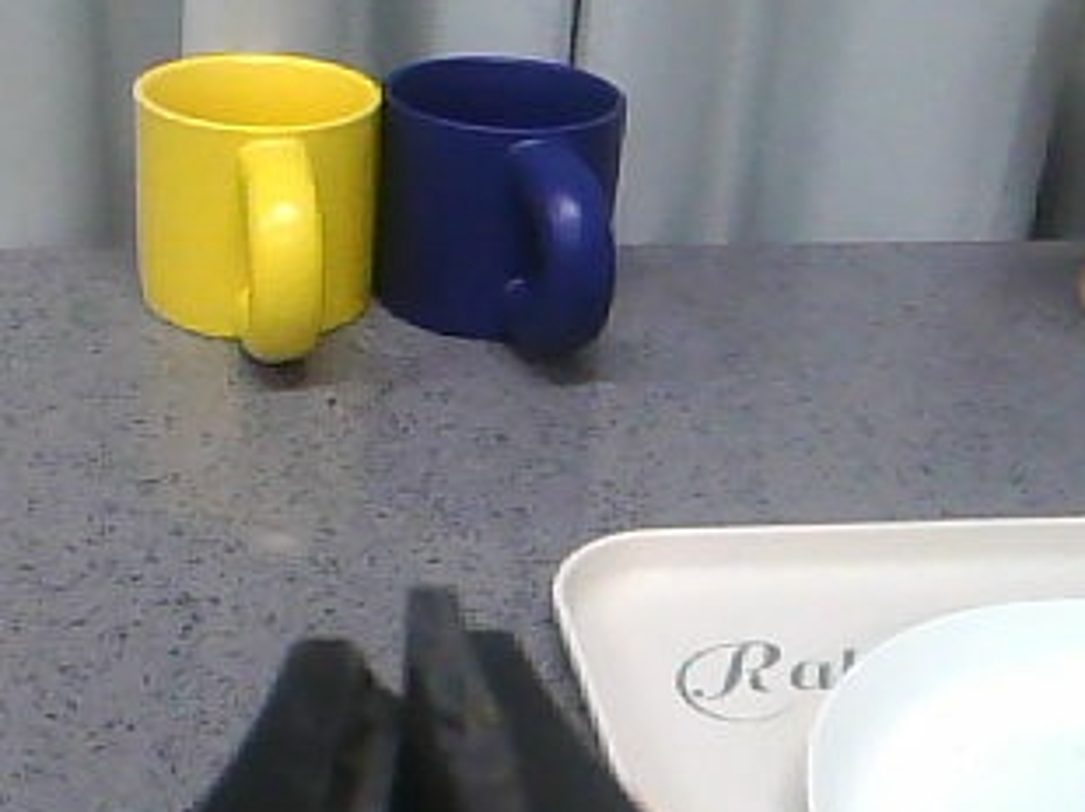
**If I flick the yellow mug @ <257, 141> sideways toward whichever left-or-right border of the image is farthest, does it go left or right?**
right

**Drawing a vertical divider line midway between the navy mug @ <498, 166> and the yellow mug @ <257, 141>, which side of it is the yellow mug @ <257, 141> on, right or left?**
left

